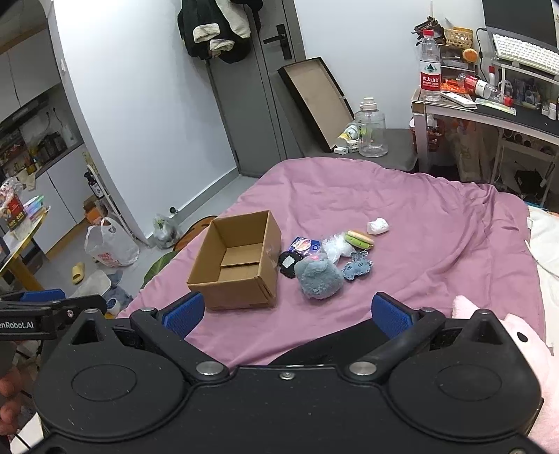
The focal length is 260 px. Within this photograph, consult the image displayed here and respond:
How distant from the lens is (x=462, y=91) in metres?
0.679

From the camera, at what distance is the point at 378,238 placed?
1.859 feet

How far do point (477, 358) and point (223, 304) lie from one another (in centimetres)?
49.8

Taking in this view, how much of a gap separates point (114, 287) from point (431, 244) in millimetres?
1597

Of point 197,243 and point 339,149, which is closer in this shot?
point 197,243

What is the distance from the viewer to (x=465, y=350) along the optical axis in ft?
0.179

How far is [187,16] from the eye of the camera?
1.001 m

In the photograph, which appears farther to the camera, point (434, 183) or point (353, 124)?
point (353, 124)

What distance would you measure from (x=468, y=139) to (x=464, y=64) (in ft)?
1.019

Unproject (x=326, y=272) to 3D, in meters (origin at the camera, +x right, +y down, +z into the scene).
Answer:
(0.068, 0.071, 0.444)

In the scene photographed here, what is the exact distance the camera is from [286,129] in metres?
1.542

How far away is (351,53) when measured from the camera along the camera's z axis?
3.318 ft

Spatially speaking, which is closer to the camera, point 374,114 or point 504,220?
point 504,220

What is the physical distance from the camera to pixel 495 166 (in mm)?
795

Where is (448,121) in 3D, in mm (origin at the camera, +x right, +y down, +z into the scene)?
(686, -468, 885)

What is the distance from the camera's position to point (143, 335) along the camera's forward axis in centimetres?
7.0

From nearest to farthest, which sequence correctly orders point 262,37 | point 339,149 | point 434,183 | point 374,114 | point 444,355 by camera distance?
point 444,355 → point 434,183 → point 374,114 → point 339,149 → point 262,37

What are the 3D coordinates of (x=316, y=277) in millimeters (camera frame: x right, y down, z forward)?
(50, 78, 440)

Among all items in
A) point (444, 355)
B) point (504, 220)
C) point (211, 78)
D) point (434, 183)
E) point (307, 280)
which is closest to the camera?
point (444, 355)

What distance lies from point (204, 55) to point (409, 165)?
131.1 cm

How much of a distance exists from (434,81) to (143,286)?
1.591 metres

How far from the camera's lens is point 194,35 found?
1029 mm

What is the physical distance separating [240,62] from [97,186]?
1238 millimetres
